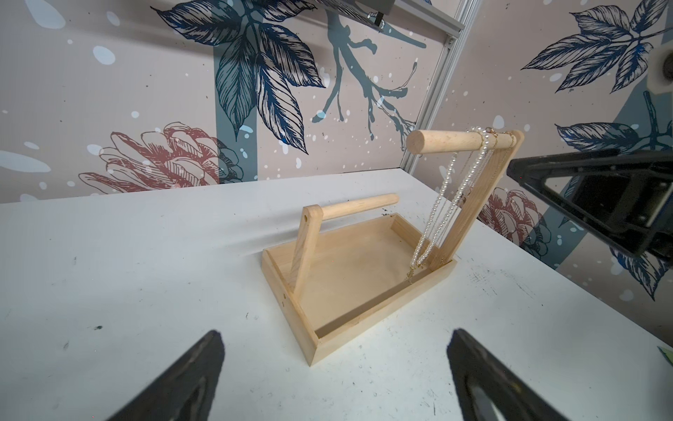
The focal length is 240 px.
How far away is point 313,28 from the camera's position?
50.1 cm

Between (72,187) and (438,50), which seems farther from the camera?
(438,50)

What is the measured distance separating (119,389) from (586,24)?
920mm

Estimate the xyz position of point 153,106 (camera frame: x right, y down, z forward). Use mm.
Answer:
(-320, -164, 415)

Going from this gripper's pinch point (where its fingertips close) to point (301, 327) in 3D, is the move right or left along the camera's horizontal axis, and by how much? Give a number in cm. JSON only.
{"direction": "left", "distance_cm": 3.8}

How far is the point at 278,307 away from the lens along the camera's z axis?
1.027 feet

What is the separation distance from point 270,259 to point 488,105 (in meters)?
0.699

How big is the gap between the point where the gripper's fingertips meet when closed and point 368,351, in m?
0.236

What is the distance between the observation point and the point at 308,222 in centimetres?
24.1

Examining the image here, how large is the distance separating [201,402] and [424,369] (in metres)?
0.292

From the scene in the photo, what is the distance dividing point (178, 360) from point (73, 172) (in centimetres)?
51.1

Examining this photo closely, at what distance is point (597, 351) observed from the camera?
38.1 cm

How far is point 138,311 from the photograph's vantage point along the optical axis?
0.884 feet

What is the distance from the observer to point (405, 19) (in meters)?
0.606

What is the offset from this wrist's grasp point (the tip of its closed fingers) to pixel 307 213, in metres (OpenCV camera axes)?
(-0.027, -0.043, 0.144)

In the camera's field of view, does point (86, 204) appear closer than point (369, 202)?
No

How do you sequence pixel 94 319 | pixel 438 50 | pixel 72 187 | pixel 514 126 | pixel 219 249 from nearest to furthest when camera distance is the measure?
1. pixel 94 319
2. pixel 219 249
3. pixel 72 187
4. pixel 514 126
5. pixel 438 50

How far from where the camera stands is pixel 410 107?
30.71 inches

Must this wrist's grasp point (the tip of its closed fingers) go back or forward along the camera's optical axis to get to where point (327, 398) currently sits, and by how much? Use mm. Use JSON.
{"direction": "forward", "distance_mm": 150}

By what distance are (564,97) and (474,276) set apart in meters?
0.434

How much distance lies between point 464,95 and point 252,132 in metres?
0.623

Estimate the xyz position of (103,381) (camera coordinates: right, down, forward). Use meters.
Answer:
(-0.211, 0.150, 0.215)

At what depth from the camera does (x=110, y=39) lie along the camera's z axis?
0.349 m

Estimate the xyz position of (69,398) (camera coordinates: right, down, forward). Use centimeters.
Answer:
(-22.6, 15.4, 20.1)

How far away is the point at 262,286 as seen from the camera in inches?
13.14

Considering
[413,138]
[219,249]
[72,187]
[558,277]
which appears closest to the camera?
[413,138]

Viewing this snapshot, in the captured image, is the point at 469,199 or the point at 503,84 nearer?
the point at 469,199
